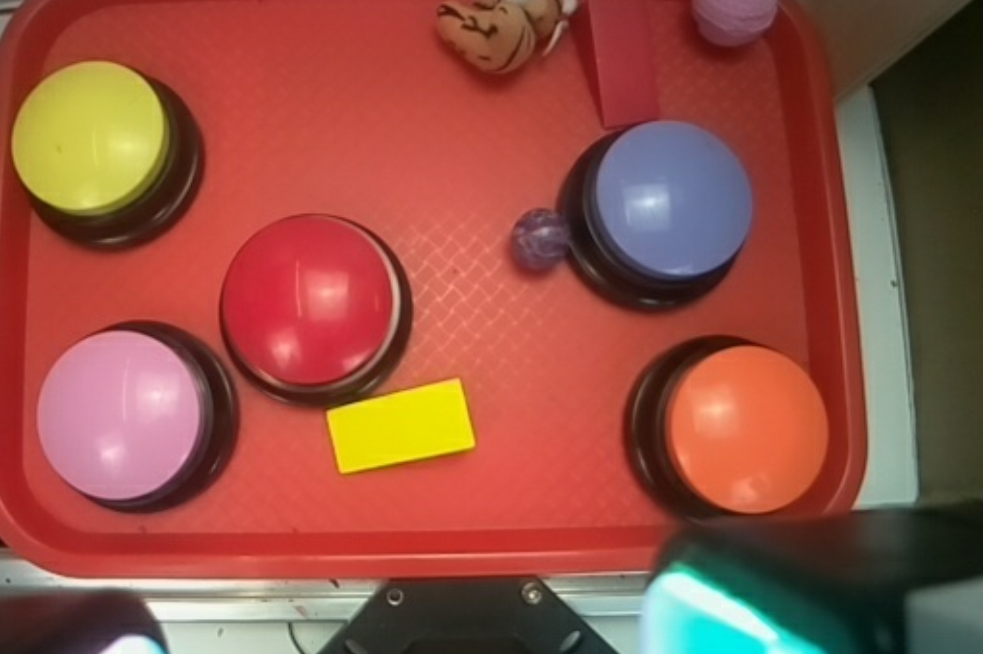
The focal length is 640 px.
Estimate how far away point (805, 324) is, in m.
0.303
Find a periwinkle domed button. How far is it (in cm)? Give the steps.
Position in the image: (666, 199)
Edges: (571, 236), (750, 191)
Span in the image = sqrt((750 - 571)^2 + (236 - 191)^2) = 185 px
Real span: about 8.0 cm
Distance = focal length * real span / span in the image = 640 * 8.0 / 185 = 27.7 cm
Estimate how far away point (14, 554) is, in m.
0.291
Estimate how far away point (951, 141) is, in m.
0.274
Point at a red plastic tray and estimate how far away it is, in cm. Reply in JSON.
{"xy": [406, 529], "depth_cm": 29.2}
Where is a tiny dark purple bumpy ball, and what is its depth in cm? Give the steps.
Position in the image: (537, 239)
Edges: (539, 208), (539, 274)
Span in the image = 274 - 208 = 66 px
Real span: about 2.8 cm
Distance = focal length * real span / span in the image = 640 * 2.8 / 66 = 27.2 cm
